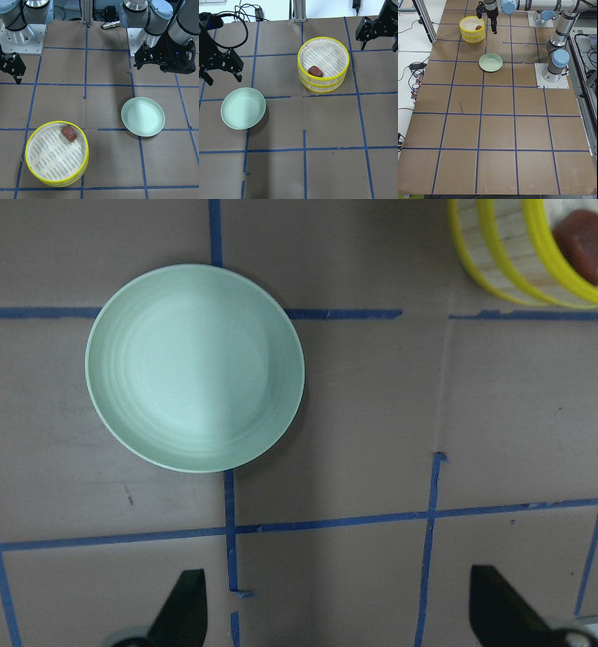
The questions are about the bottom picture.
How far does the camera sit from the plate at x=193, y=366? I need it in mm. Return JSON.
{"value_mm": 427}
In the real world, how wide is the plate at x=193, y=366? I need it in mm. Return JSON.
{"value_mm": 200}
